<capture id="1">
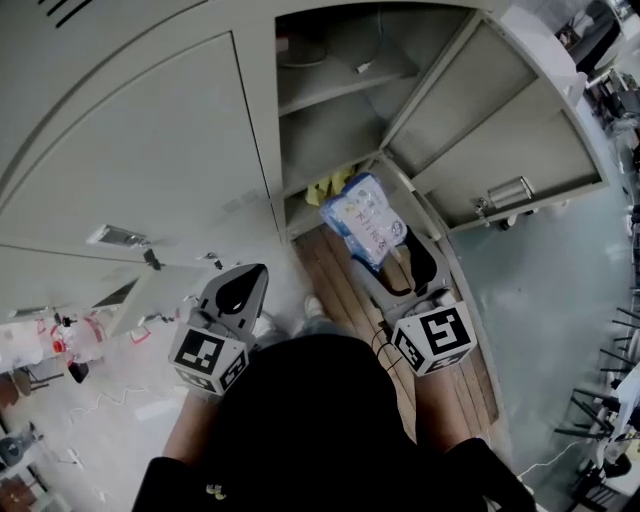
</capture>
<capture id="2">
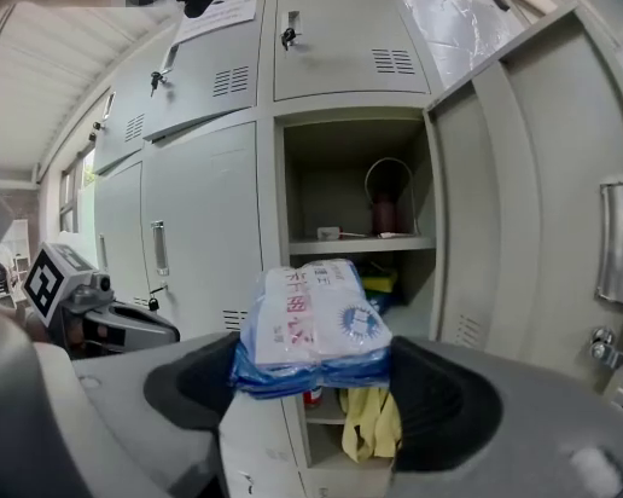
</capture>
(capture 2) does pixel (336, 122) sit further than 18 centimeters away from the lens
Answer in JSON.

{"result": true}

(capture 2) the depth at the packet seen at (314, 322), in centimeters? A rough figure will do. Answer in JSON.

{"result_cm": 9}

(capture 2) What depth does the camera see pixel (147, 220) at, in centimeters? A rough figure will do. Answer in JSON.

{"result_cm": 30}

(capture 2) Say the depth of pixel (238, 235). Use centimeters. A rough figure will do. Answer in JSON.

{"result_cm": 28}

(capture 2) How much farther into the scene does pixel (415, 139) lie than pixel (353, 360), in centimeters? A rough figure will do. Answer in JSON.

{"result_cm": 28}

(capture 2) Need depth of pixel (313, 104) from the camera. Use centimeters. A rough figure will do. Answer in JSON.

{"result_cm": 24}

